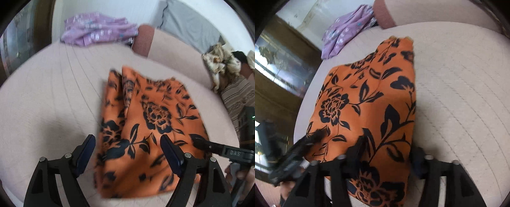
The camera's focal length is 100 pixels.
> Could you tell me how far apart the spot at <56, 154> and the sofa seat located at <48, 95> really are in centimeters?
14.1 cm
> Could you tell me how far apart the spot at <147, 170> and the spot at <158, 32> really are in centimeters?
67.1 cm
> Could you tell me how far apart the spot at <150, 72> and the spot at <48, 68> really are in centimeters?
39.6 cm
